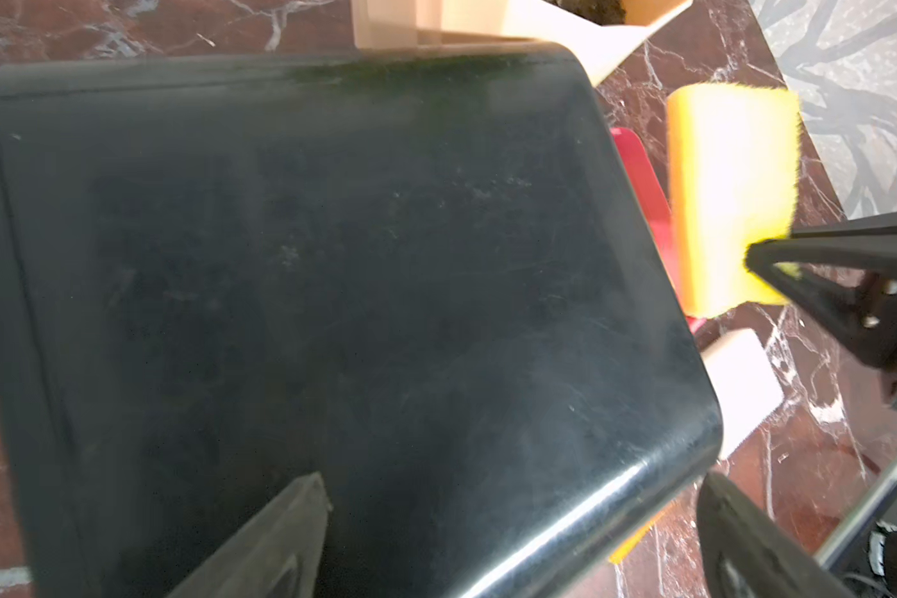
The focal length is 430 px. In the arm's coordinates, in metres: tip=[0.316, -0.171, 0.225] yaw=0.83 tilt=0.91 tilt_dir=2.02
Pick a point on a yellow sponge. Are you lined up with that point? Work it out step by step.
Yellow sponge: pixel (736, 124)
Where the gripper would land if lowered vertically: (465, 482)
Error right in the image ≈ 0.148 m
Error up in the image ≈ 0.153 m
Image right, in the arm's axes = (cos(yaw), sin(yaw)) = (cos(0.83), sin(0.83)) = (0.675, 0.738)
Image up, in the arm's axes = (-sin(yaw), cos(yaw)) = (-0.738, 0.675)
Move = error right * image right + error up * image up = 0.148 * (0.675, 0.738) + 0.153 * (-0.738, 0.675) = (-0.013, 0.212) m
New position = tip + move = (0.316, -0.171) + (-0.013, 0.212) = (0.303, 0.041) m
Length of the move = sqrt((-0.013)^2 + 0.212^2) = 0.212 m
Lined up (within 0.02 m)? 0.212 >= 0.02, so no
